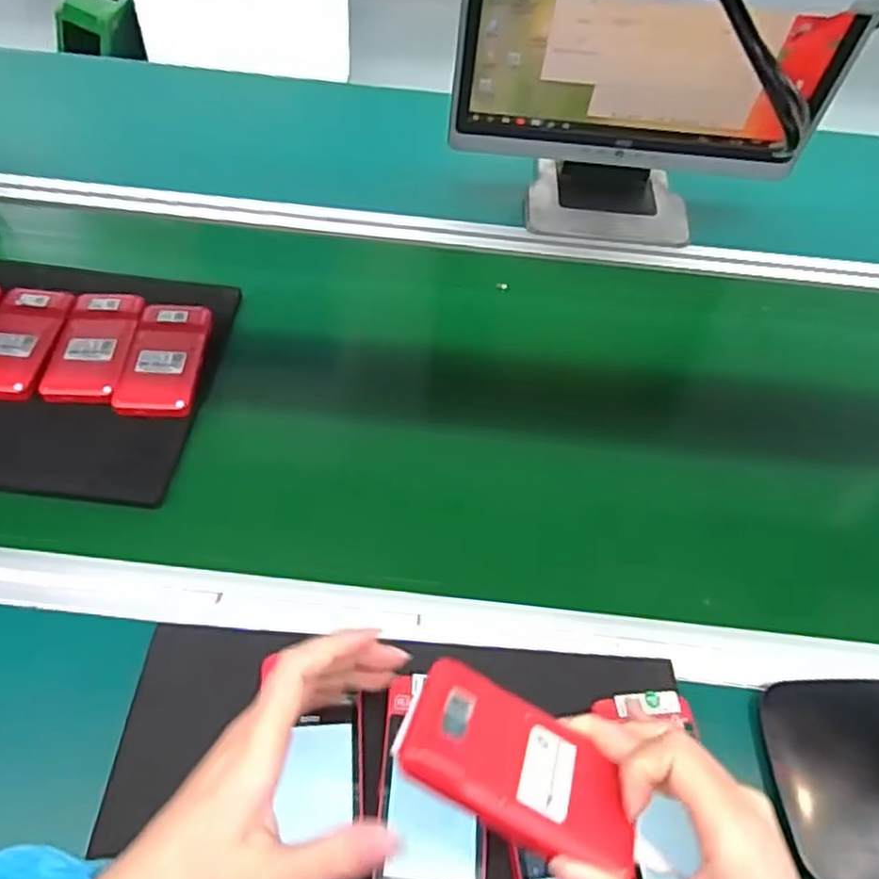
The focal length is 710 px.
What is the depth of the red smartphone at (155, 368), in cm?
62.1
